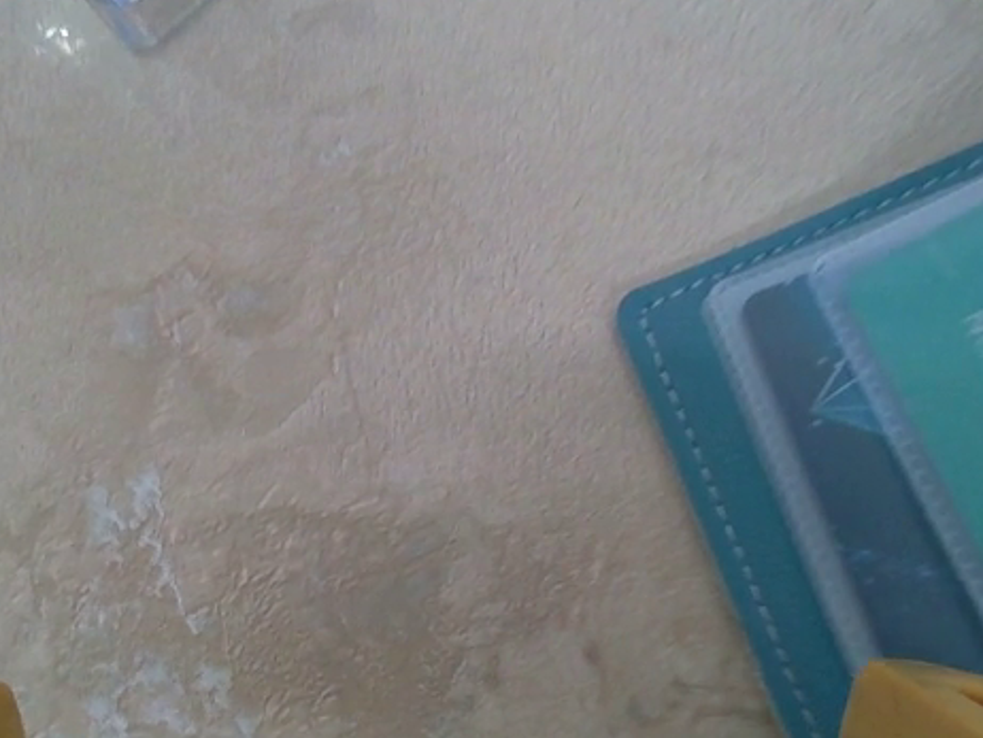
Suppose a robot must pull the dark card near (852, 507), not push it, so it ends up further off-centre in the image. Which side of the dark card near (852, 507) should the gripper hold, left or right?
Right.
Is it true that the teal card near (979, 432) is anywhere but the left half of the image?
Yes.
Someone directly behind the camera, looking where it looks, wants to face the dark card near (852, 507). Should they turn right or left?
Right.
